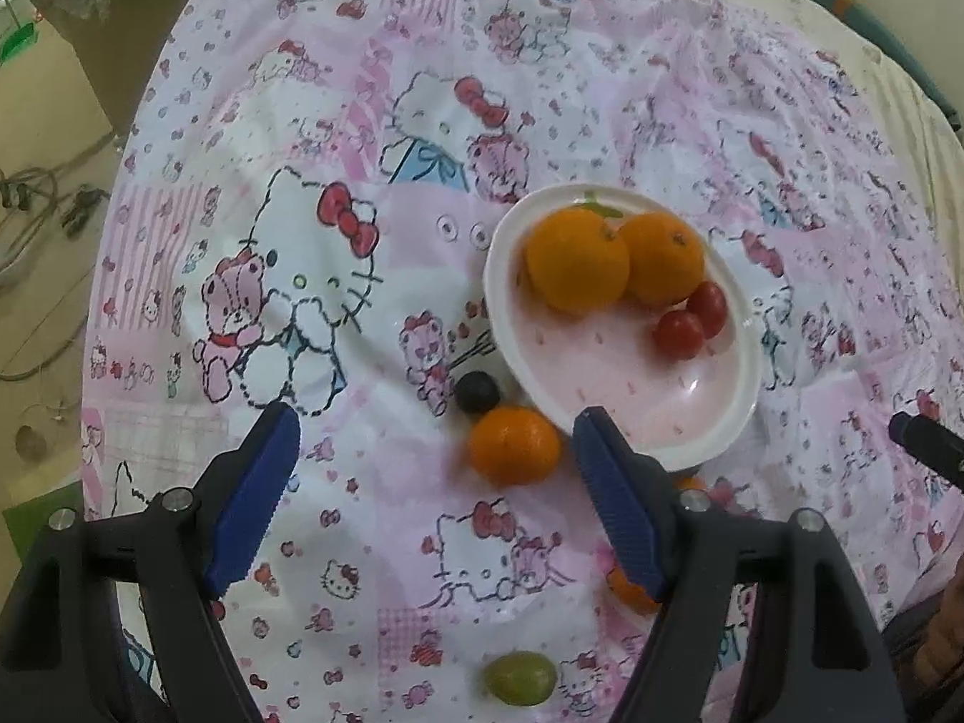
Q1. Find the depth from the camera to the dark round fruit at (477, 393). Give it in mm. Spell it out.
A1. Two hundred twelve millimetres.

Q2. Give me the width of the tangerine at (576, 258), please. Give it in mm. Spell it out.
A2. Fifty-five millimetres.

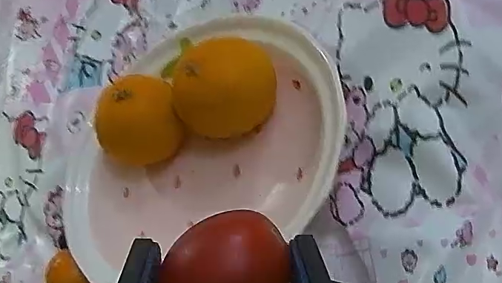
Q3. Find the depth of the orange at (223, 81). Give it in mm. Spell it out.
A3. Two hundred fifty-two millimetres.

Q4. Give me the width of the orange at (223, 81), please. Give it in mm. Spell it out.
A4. Sixty millimetres.

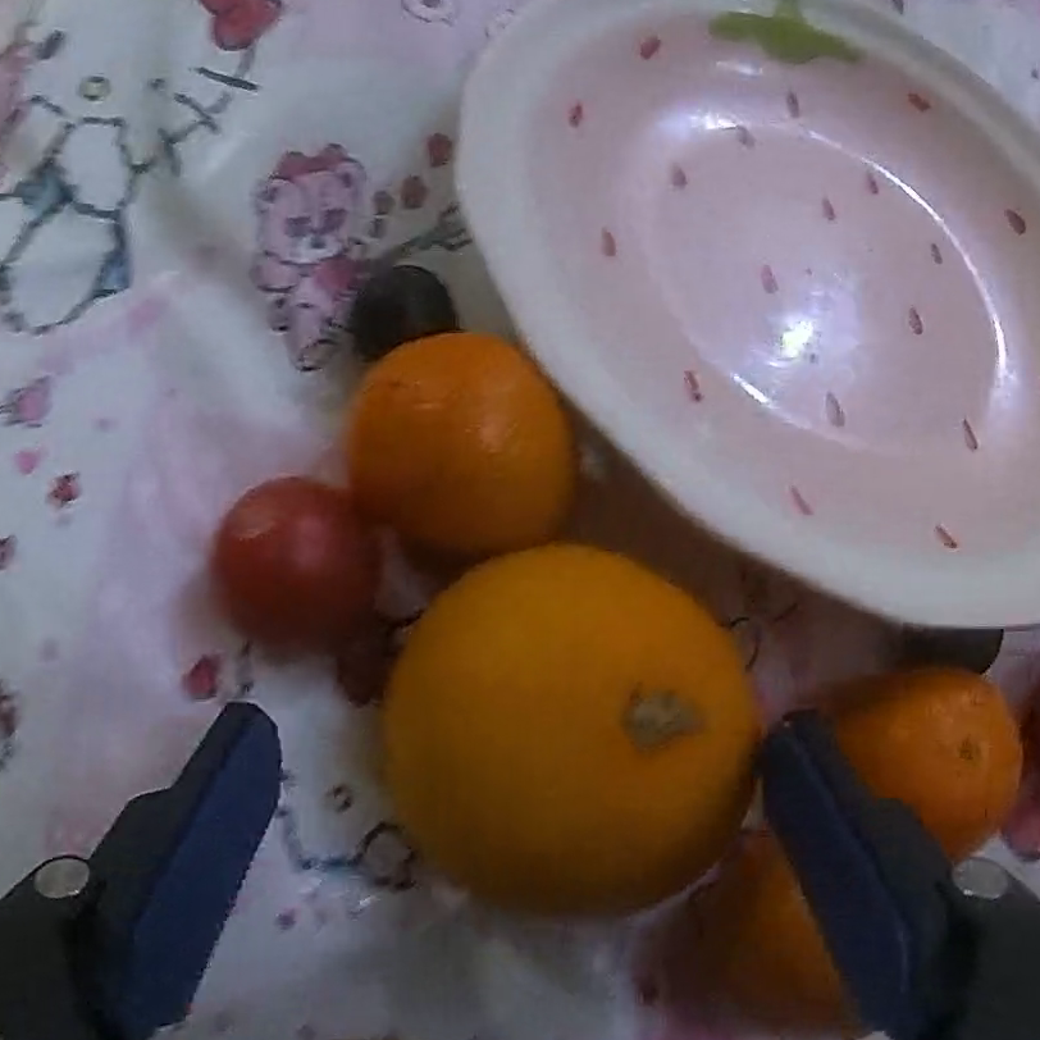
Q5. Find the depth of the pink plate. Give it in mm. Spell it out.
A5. One hundred eighty-six millimetres.

